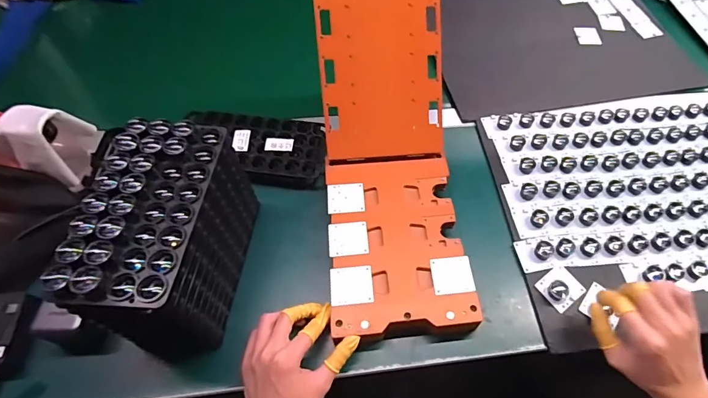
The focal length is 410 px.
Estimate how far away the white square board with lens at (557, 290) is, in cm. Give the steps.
Edges: (545, 273), (575, 303)
Actual size ≈ 5.3 cm
Size in pixels = √((575 − 545)² + (303 − 273)²) = 42 px
Depth = focal length × actual size ÷ size in pixels = 410 × 5.3 ÷ 42 = 51.7 cm
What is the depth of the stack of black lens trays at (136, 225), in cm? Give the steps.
Edges: (219, 126), (129, 341)
Actual size ≈ 25.3 cm
Size in pixels = √((219 − 129)² + (341 − 126)²) = 233 px
Depth = focal length × actual size ÷ size in pixels = 410 × 25.3 ÷ 233 = 44.5 cm
